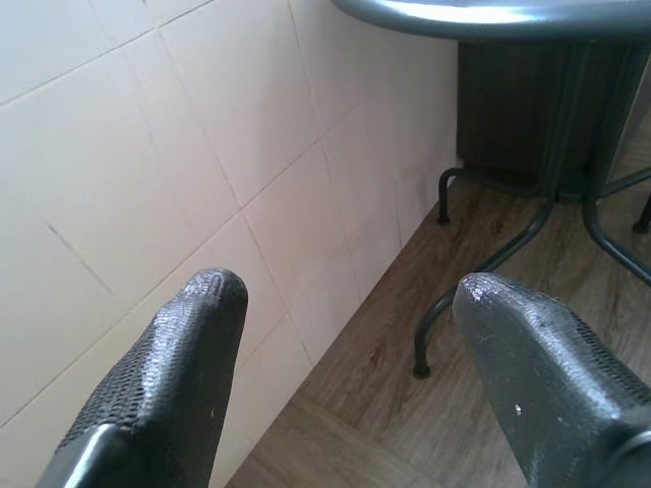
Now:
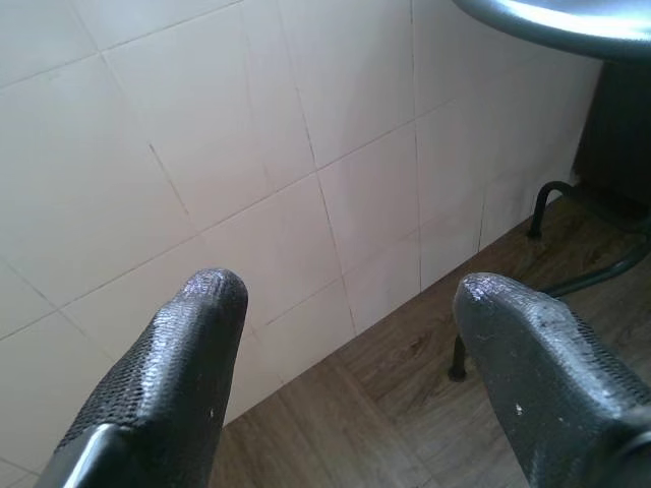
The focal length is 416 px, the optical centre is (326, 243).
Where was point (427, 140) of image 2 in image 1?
[336, 155]
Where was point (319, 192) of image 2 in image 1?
[248, 231]
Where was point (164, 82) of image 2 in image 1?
[52, 150]
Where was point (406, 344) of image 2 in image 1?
[365, 358]
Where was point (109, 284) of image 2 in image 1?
[30, 405]
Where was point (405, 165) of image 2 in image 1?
[322, 183]
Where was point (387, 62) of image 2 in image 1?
[285, 86]
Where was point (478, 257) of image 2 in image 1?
[403, 254]
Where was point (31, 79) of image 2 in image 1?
out of view
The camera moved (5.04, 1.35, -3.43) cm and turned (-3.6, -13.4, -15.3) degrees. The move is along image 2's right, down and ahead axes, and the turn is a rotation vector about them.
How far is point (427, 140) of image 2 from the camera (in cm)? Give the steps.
In image 1: (336, 155)
Lens distortion: small
Without the rotation = (336, 155) rotated by (3.6, 13.4, 15.3) degrees = (464, 143)
Parallax in x = 464 - 427 = 37 px
Pixels from centre = 464 - 326 = 138 px
Depth = (focal length * move right - pixels from centre * move ahead) / parallax = (416 * 5.04 - 138 * (-3.43)) / 37 = (2096.64 - (-473.34)) / 37 = 2569.98 / 37 = 69.5 cm
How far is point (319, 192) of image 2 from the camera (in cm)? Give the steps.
In image 1: (248, 231)
Lens distortion: small
Without the rotation = (248, 231) rotated by (3.6, 13.4, 15.3) degrees = (354, 198)
Parallax in x = 354 - 319 = 35 px
Pixels from centre = 354 - 326 = 28 px
Depth = (focal length * move right - pixels from centre * move ahead) / parallax = (416 * 5.04 - 28 * (-3.43)) / 35 = (2096.64 - (-96.04)) / 35 = 2192.68 / 35 = 62.6 cm
